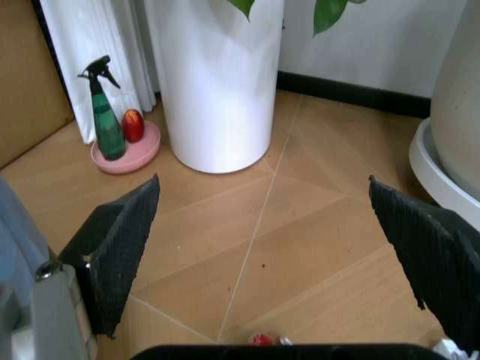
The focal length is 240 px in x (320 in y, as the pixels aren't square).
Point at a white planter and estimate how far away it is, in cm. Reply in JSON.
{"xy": [217, 58], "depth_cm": 55.4}
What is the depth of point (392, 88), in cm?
89.7
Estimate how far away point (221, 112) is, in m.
0.623
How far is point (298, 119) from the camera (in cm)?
90.4
